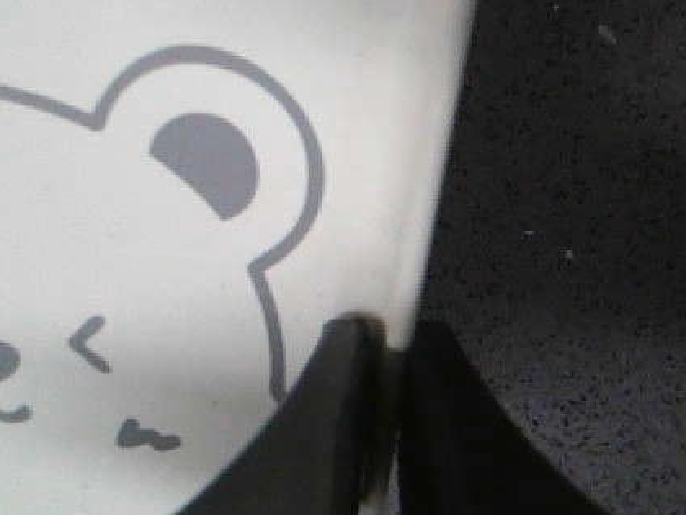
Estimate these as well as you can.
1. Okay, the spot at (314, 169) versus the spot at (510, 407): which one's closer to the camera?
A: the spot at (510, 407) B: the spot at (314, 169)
B
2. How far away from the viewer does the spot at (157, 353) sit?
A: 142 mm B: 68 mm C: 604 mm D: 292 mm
A
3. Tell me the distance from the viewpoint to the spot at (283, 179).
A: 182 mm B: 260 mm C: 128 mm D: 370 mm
C
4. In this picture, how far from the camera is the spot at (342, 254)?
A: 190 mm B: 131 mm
B
